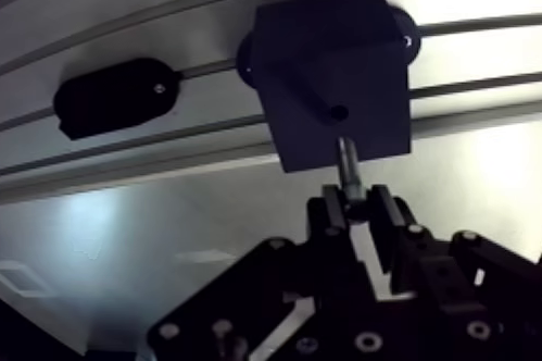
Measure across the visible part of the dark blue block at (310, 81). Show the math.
Physical size ≈ 7.5 cm
Edges: (255, 90), (407, 66)
Size in pixels = √((407 − 255)² + (90 − 66)²) = 154 px
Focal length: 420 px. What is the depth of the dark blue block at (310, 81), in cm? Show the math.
Depth = focal length × physical size ÷ size in pixels = 420 × 7.5 ÷ 154 = 20.5 cm
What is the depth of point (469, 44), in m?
0.253
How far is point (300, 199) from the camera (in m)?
0.354
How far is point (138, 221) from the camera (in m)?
0.379
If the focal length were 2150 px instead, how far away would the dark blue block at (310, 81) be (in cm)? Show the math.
Depth = focal length × physical size ÷ size in pixels = 2150 × 7.5 ÷ 154 = 104.7 cm
